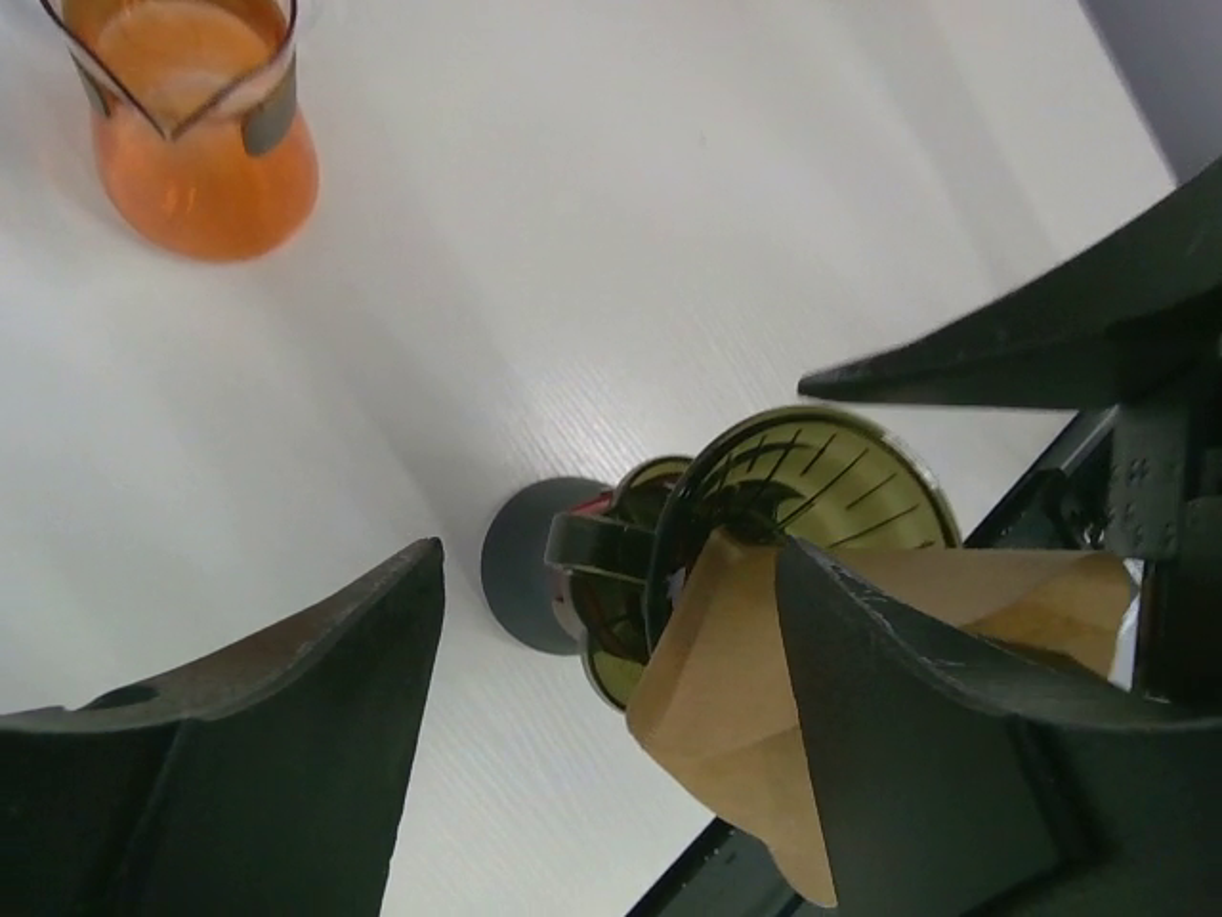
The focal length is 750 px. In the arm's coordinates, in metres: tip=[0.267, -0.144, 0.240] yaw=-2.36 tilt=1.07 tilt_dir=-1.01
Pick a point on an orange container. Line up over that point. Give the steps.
Orange container: pixel (201, 134)
Going straight down, the gripper lands at: (435, 567)
Gap right in the picture ~ -0.098 m
Gap up in the picture ~ 0.140 m
Picture right, in the arm's axes = (cos(yaw), sin(yaw)) = (cos(-2.36), sin(-2.36)) = (-0.710, -0.704)
Picture up, in the arm's axes = (-sin(yaw), cos(yaw)) = (0.704, -0.710)
Move = gap right * picture right + gap up * picture up = -0.098 * (-0.710, -0.704) + 0.140 * (0.704, -0.710) = (0.168, -0.030) m
New position = tip + move = (0.267, -0.144) + (0.168, -0.030) = (0.435, -0.174) m
Distance to move = sqrt(0.168**2 + (-0.030)**2) = 0.171 m
Lined up already (within 0.02 m)? 0.171 >= 0.02, so no
